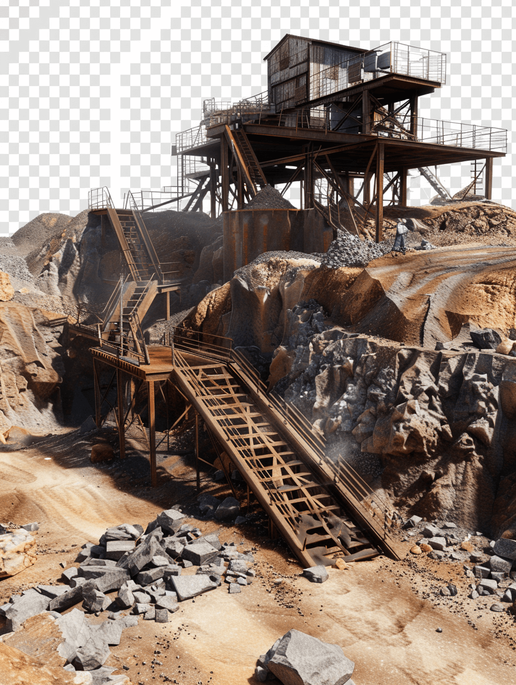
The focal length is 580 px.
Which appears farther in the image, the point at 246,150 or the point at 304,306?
the point at 246,150

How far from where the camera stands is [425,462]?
13594 millimetres

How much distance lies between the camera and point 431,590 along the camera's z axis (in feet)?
35.4

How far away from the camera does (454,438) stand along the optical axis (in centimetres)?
1356

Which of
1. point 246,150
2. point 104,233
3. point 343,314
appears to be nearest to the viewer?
point 343,314

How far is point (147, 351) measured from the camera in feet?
61.8

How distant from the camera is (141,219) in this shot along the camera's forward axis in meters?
31.5

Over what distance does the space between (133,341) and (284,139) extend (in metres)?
13.4

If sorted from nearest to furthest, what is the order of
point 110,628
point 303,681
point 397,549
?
1. point 303,681
2. point 110,628
3. point 397,549

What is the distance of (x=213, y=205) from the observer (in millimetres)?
36344

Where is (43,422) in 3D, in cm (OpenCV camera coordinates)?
(-985, 367, 2645)

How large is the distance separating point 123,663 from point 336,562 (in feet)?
15.9

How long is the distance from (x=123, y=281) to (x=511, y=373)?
20.1 metres

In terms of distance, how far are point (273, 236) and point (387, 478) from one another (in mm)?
13360

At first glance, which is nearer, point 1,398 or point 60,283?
point 1,398

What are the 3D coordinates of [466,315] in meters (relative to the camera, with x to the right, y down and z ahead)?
(5.58, -0.72, 15.39)

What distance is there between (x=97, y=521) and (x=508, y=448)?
1042cm

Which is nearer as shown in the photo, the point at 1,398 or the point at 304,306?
the point at 304,306

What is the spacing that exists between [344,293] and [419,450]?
261 inches

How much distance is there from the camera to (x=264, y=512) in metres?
14.8

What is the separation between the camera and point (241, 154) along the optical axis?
90.6 feet

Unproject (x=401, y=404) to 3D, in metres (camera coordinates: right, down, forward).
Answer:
(3.43, 1.48, 13.74)

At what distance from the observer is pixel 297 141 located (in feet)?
96.9
